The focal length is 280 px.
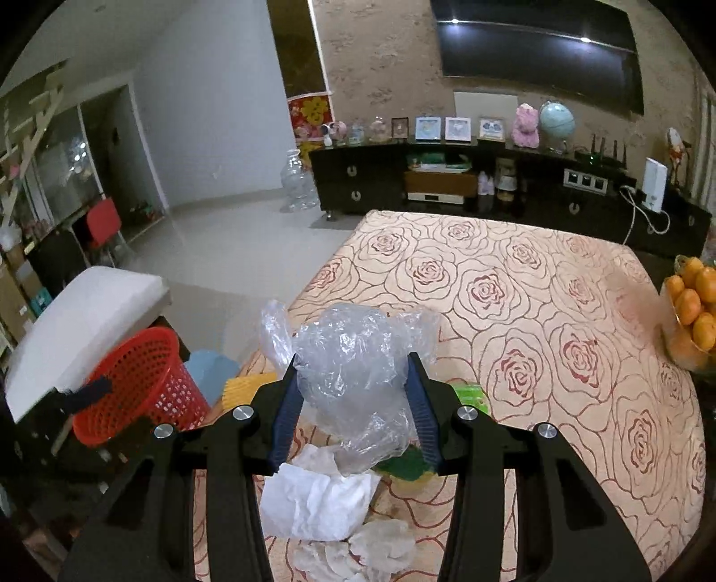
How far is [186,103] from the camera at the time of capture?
6.054 ft

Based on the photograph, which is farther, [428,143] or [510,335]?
[428,143]

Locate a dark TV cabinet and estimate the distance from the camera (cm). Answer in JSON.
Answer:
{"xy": [448, 179], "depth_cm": 121.5}

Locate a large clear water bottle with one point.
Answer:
(298, 184)

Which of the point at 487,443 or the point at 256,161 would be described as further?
the point at 256,161

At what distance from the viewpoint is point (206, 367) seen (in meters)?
0.481

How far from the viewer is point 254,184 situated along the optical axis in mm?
2236

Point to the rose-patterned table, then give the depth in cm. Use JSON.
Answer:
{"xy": [537, 314], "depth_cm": 31.3}

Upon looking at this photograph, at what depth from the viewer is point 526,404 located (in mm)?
226

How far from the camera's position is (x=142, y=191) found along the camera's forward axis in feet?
9.656

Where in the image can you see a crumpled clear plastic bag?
[354,372]

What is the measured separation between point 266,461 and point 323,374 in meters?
0.066

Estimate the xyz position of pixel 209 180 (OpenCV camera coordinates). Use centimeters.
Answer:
(-151.7, -118.8, 240.8)

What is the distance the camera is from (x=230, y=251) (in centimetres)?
157.2

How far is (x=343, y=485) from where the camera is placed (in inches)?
6.82

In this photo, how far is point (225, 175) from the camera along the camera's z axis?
229.2 cm

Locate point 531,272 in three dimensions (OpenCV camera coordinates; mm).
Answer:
(284, -36, 379)

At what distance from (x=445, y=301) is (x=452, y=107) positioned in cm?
147.2

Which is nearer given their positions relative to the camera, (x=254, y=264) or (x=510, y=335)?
(x=510, y=335)

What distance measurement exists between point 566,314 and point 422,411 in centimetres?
34.2

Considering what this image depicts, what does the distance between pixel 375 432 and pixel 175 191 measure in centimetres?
370.4
